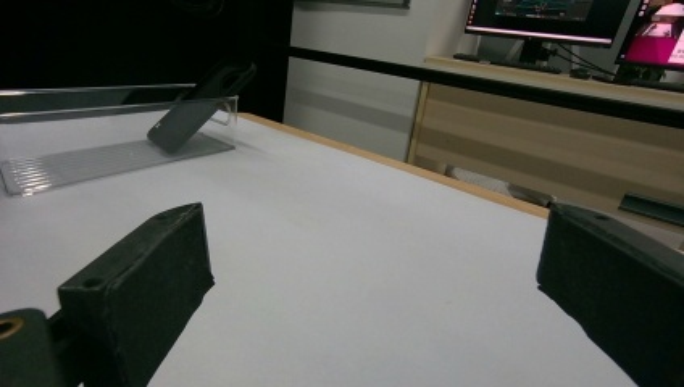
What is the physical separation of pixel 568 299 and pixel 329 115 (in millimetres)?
1762

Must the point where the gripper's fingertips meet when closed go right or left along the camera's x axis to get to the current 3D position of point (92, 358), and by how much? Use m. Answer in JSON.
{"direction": "left", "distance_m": 0.051}

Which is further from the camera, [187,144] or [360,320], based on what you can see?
[187,144]

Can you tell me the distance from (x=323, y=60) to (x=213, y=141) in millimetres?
1003

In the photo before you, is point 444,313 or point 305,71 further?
point 305,71

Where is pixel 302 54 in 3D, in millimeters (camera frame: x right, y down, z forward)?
(-157, -561, 1413)

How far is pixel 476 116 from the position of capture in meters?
1.415

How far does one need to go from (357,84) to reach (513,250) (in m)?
1.434

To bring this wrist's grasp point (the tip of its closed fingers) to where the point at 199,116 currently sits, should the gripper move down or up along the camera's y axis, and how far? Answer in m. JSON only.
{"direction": "up", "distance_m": 0.100}

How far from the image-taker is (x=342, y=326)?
0.220 m

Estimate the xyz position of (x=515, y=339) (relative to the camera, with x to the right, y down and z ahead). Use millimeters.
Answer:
(113, 95, 226)

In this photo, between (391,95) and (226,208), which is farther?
(391,95)

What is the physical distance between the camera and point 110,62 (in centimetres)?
106.3

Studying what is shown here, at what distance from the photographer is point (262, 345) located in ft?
0.655

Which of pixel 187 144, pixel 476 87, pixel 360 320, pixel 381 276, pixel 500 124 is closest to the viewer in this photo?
pixel 360 320

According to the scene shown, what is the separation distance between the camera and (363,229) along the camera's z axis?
33.6 centimetres

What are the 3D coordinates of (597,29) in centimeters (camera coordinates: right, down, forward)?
(104.1, -66.3, 141.3)

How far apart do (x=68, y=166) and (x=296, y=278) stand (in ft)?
0.861

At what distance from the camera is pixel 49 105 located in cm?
38.2

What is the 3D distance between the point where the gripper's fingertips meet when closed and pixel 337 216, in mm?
241

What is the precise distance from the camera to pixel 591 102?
920 mm

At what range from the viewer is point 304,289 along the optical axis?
0.813 ft

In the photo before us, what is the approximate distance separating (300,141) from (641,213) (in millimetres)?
1269

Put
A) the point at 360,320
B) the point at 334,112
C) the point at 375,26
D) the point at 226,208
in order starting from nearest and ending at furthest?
the point at 360,320, the point at 226,208, the point at 375,26, the point at 334,112

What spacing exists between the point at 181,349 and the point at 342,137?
1628 mm

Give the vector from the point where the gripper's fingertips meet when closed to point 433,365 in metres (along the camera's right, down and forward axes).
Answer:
(0.044, 0.093, 0.089)

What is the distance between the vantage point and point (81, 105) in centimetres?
40.6
